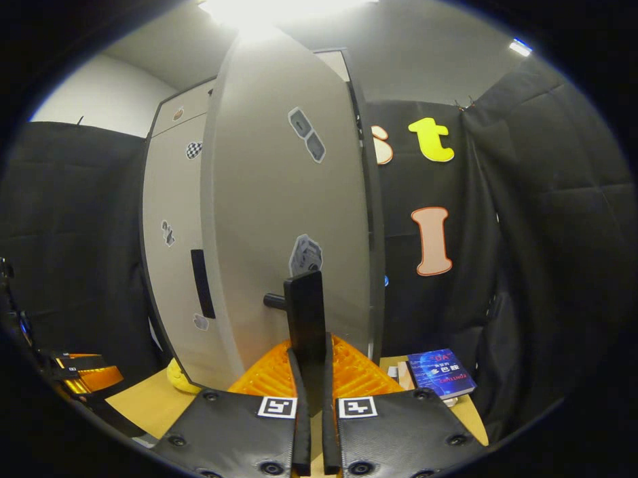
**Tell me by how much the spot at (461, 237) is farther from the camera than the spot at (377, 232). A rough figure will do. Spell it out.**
Forty-seven centimetres

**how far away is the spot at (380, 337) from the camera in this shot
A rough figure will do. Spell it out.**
Thirty-one centimetres

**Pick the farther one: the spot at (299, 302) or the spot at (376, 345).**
The spot at (376, 345)

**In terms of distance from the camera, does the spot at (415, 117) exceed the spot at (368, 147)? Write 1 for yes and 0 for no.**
1

